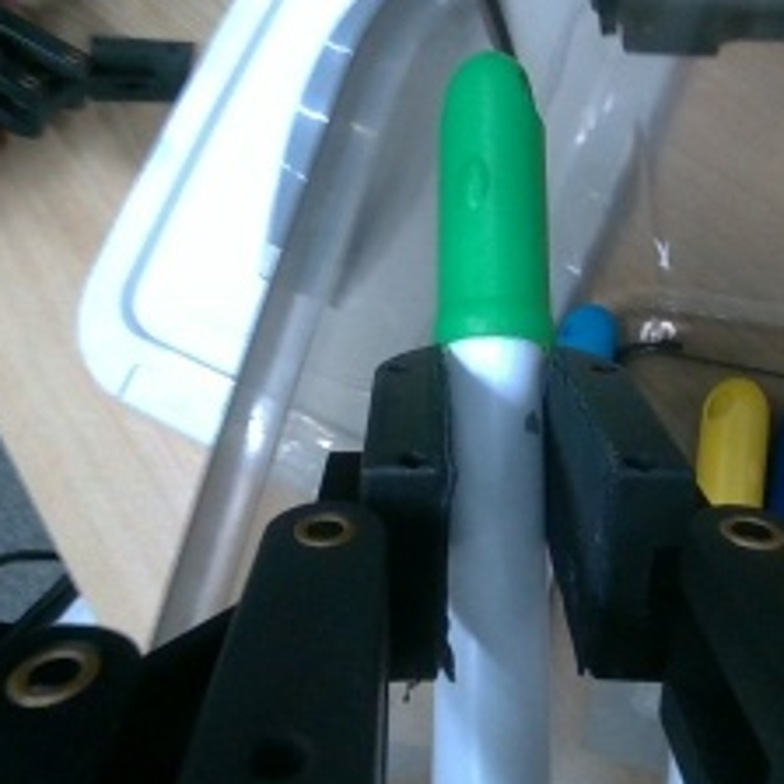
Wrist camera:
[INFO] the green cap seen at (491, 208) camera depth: 11 centimeters
